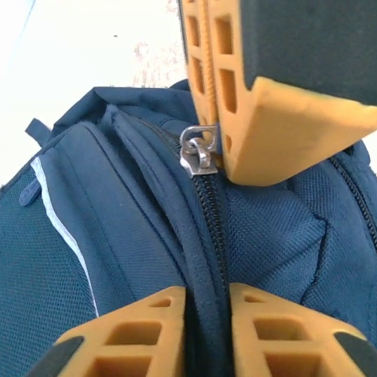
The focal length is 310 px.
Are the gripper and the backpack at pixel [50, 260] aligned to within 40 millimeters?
No.
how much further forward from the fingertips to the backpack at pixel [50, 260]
1.9 inches.
